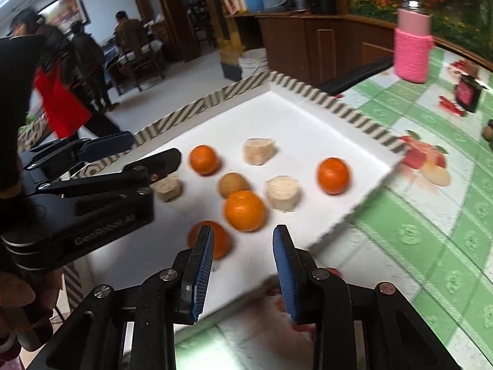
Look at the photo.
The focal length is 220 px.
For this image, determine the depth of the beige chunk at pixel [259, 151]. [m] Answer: Roughly 0.223 m.
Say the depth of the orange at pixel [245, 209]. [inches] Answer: Approximately 6.6 in.
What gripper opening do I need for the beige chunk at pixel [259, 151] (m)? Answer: Approximately 0.033 m.
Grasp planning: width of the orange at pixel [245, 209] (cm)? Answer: Approximately 3.3 cm.
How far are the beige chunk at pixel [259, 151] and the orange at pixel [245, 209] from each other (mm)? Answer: Around 77 mm, point to point.
